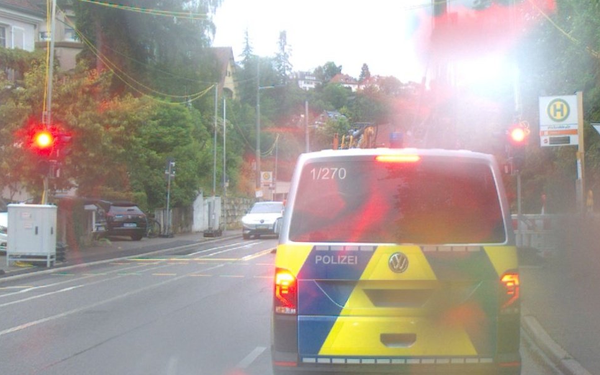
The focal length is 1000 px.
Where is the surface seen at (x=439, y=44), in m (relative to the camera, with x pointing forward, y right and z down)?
(57.96, 8.10, -7.91)

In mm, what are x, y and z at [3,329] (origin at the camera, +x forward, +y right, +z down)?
(12513, -3600, 1647)

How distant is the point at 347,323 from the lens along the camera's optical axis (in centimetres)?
696

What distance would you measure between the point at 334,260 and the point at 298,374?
0.79m

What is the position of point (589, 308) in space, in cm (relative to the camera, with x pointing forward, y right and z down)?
(1385, 407, 162)

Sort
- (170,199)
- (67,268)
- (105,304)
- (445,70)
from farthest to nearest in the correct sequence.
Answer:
(445,70) > (170,199) > (67,268) > (105,304)

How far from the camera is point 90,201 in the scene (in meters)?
35.0

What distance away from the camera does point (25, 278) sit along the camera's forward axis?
20.5m

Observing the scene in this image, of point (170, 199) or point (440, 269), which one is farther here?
point (170, 199)

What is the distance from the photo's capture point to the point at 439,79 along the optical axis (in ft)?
187

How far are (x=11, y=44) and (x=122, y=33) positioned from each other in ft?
19.9

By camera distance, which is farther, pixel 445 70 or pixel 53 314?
pixel 445 70

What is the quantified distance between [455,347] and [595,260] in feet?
52.6

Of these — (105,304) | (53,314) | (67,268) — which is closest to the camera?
(53,314)

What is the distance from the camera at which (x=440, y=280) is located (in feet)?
22.8

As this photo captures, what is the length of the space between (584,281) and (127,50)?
32.1m

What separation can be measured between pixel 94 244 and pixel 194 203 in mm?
14529

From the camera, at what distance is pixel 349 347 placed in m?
6.93

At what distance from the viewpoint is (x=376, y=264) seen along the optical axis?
6962 mm

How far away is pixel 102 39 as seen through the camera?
46.6 m

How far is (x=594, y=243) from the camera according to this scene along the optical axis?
887 inches

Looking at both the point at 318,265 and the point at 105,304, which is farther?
the point at 105,304

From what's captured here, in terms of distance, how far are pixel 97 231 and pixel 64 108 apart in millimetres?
5167
